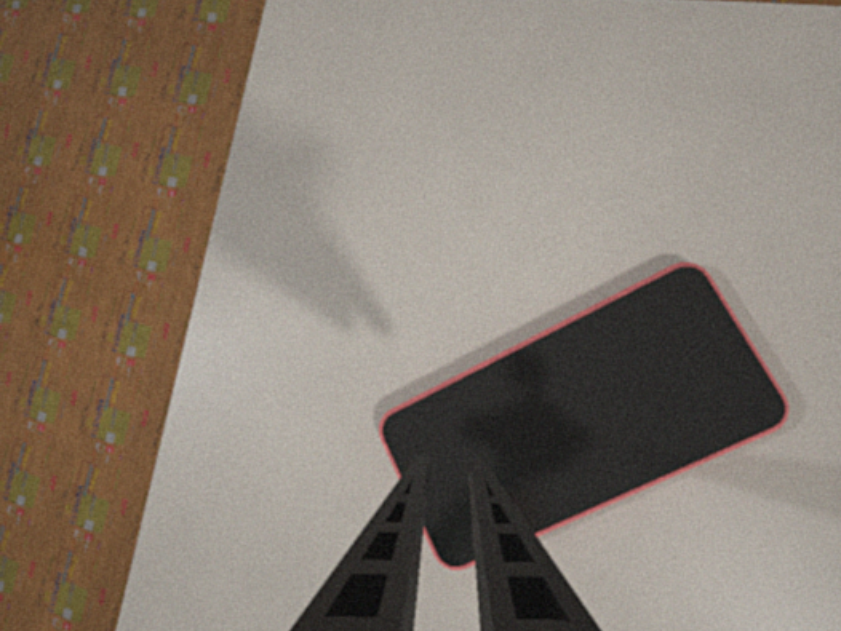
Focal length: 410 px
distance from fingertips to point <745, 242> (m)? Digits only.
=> 0.149
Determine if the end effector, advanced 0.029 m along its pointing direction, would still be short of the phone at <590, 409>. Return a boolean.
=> true
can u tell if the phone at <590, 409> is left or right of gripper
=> right
